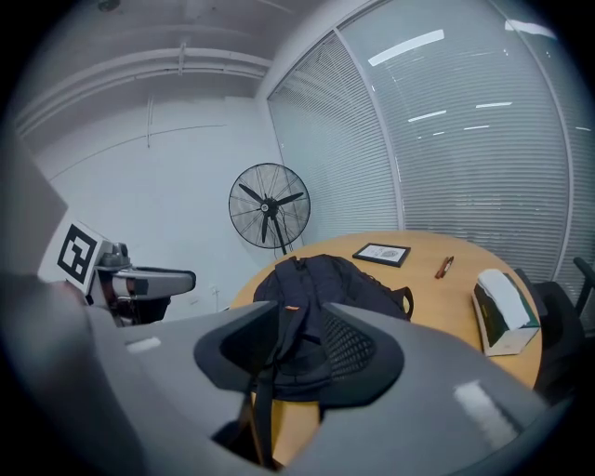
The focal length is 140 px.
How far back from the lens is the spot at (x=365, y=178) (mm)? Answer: 873 millimeters
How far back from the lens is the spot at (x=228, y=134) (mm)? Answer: 1256 millimeters
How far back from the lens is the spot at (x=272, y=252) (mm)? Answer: 1700 millimeters
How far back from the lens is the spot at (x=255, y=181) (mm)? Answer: 1163 millimeters
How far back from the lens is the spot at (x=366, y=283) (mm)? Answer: 315 millimeters
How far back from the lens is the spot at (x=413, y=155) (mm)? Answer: 598 millimeters
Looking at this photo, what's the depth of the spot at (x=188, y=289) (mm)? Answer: 149 millimeters
